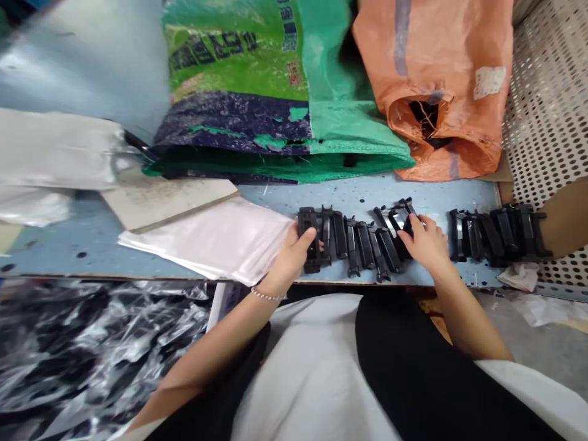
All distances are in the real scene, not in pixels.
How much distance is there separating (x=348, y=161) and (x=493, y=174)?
1.375 feet

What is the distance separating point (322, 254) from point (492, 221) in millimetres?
410

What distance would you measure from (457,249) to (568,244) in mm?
208

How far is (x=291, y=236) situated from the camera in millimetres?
368

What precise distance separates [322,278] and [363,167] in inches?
14.06

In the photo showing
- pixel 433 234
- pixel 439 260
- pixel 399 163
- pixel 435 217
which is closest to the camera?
pixel 439 260

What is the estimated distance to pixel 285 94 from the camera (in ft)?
1.421

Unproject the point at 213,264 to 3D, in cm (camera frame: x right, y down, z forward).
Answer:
(-13.9, 10.7, 42.4)

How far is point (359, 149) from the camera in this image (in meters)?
0.369

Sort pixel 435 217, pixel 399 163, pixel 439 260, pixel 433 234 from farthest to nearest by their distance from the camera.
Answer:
1. pixel 399 163
2. pixel 435 217
3. pixel 433 234
4. pixel 439 260

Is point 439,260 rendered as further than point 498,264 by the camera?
No

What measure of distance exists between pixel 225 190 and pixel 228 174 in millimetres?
41

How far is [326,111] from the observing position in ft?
1.142

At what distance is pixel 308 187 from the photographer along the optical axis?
46.7 cm

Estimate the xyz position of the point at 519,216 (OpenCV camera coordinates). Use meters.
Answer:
(0.508, -0.012, 0.312)

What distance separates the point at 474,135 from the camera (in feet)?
1.293

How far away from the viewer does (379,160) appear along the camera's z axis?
1.519 ft

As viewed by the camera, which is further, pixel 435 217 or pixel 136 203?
pixel 136 203

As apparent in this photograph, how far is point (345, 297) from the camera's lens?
42.7 cm

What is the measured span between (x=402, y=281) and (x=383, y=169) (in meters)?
0.357

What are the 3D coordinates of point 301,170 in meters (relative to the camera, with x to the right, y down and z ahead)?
(0.020, -0.155, 0.470)

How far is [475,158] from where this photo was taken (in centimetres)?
43.1
